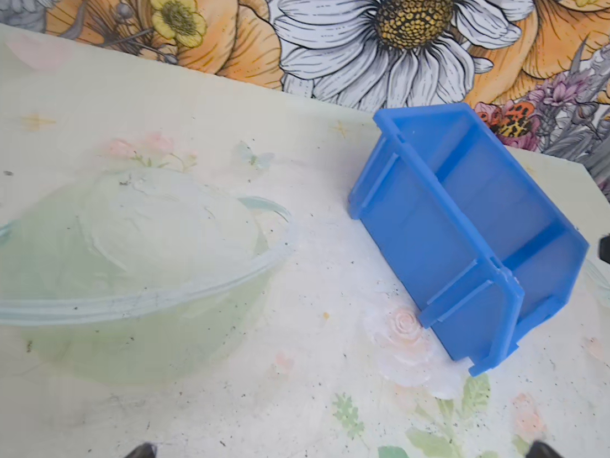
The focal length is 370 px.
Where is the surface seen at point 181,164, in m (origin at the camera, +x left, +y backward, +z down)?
(0.119, -0.390, -0.057)

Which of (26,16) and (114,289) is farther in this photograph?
(26,16)

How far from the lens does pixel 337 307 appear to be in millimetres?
348

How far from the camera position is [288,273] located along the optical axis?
35.4 centimetres

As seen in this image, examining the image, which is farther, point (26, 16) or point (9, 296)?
point (26, 16)

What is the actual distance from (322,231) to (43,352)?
24.6 centimetres

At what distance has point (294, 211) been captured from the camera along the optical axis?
0.401 metres

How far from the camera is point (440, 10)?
1.579ft

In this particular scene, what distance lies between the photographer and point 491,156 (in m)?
0.407

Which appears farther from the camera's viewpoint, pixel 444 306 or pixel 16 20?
pixel 16 20

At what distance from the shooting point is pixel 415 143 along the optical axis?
41.1cm

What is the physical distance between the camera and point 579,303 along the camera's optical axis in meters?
0.467

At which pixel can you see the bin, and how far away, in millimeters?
[429, 224], 332 millimeters

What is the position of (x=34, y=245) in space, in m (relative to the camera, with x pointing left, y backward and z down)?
(0.199, -0.302, 0.013)

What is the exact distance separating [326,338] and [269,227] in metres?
0.118

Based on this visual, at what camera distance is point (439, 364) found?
34.4 cm

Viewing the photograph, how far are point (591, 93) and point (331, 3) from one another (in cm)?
49.4

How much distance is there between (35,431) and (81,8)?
40.2 centimetres
